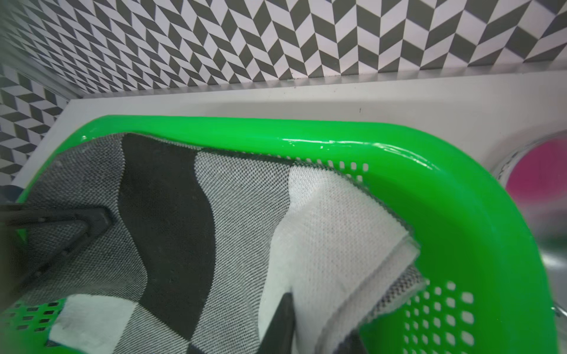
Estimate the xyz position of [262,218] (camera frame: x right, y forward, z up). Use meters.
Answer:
(-0.018, 0.145, -0.026)

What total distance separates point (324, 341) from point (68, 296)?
25.1cm

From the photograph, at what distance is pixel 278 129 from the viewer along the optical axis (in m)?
0.16

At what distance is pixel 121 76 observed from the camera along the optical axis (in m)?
0.40

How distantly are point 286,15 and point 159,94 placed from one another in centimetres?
30.8

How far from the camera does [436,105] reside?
22.5 centimetres

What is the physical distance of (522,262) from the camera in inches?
3.56

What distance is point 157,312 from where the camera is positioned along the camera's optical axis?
0.18 metres

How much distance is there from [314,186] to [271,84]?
0.24 metres

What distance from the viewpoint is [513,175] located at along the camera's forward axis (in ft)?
0.55

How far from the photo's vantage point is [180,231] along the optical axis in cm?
18.1

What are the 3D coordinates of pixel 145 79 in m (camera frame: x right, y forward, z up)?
(-0.276, 0.383, 0.183)

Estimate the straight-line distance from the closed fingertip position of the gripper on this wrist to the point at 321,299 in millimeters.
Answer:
27

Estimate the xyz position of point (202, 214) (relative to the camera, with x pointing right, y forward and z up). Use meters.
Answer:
(-0.074, 0.171, -0.028)

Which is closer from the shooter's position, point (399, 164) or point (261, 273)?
point (399, 164)

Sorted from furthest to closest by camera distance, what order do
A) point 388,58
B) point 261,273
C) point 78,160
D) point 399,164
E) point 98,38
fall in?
point 98,38, point 388,58, point 78,160, point 261,273, point 399,164

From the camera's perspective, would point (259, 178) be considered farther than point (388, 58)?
No

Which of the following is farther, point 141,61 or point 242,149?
point 141,61

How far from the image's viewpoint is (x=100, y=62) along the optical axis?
1.219ft

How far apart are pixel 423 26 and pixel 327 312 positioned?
261 millimetres

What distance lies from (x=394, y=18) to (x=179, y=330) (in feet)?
1.13

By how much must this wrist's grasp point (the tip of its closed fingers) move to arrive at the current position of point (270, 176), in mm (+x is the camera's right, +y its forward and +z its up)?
(-17, 43, 53)

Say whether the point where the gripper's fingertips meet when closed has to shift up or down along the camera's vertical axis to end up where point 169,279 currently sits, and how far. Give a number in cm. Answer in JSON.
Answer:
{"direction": "down", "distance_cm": 3.6}

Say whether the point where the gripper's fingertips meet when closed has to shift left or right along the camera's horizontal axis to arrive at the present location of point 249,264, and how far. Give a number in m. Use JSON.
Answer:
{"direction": "left", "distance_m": 0.035}

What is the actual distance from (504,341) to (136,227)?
10.42 inches

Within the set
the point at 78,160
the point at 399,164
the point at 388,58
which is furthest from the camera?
the point at 388,58

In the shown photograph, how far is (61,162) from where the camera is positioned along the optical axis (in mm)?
170
